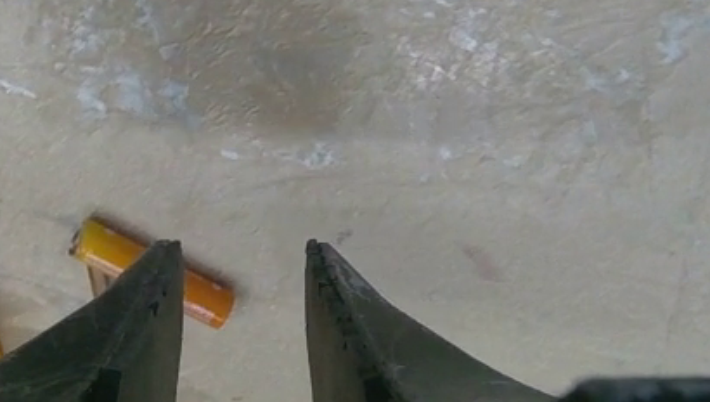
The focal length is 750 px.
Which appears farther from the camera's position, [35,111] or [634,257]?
[634,257]

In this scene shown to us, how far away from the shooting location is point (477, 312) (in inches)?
8.26

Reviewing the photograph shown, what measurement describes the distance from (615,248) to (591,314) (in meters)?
0.021

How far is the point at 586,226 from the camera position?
0.197 meters

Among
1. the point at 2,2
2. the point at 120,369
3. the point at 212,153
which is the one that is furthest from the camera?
the point at 212,153

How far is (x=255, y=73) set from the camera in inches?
6.58

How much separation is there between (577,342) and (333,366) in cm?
13.6

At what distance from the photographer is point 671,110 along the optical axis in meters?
0.180

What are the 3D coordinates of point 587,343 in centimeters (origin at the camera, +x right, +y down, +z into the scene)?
(6.2, 3.8, 21.8)

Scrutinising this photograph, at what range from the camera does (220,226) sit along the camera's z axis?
7.43 inches

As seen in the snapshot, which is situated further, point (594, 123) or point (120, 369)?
point (594, 123)

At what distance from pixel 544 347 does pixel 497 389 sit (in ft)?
0.477

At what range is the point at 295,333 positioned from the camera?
21.0 cm

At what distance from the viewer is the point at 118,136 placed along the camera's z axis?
0.173m

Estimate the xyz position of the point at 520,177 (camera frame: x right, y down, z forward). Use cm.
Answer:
(3.9, -0.6, 18.7)

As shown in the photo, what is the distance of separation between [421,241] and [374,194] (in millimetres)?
19

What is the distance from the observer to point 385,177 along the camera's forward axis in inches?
7.26

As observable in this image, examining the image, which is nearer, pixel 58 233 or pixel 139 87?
pixel 139 87

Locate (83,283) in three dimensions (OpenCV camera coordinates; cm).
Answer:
(-7.3, 2.2, 19.6)

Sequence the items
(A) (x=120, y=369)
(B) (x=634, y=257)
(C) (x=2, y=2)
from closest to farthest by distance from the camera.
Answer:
(A) (x=120, y=369), (C) (x=2, y=2), (B) (x=634, y=257)

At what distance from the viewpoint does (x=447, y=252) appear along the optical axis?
7.80 inches

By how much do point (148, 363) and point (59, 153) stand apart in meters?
0.101

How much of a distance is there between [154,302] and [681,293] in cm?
15.5
